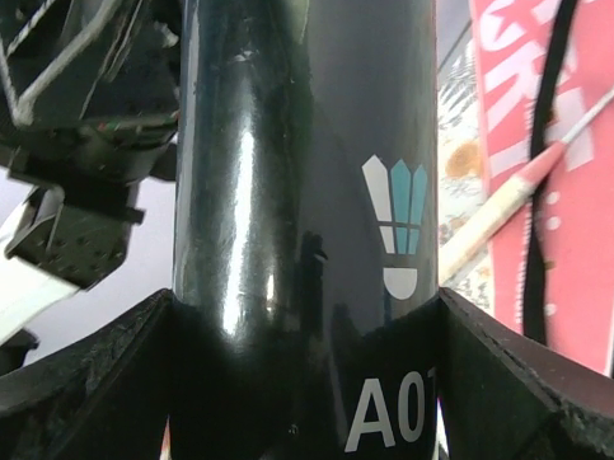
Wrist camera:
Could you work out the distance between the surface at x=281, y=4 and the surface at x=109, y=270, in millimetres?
270 mm.
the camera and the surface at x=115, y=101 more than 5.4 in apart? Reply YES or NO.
YES.
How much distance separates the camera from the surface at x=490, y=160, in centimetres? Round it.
56 cm.
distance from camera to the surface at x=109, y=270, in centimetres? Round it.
35 cm.
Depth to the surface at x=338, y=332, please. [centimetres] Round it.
11 cm.
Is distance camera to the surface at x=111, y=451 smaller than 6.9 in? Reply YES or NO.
YES.
